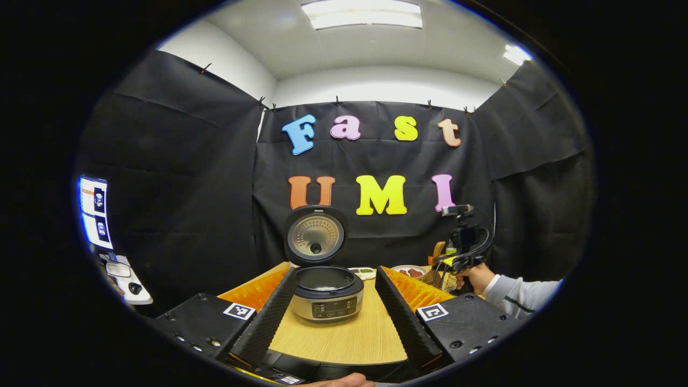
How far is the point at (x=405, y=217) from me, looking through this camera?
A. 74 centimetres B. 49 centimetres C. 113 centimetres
C.
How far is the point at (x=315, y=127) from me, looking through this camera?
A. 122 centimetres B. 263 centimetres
A.
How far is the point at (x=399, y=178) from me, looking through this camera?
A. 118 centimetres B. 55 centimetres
A.
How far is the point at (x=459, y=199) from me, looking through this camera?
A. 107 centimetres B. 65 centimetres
A.
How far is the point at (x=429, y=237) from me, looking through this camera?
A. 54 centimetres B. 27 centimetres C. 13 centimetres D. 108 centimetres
D.
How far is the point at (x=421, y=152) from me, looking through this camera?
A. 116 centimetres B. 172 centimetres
A.
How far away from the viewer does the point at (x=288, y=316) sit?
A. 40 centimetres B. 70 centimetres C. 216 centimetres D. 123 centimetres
A.
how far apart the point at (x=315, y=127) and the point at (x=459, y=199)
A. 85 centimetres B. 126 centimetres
B.
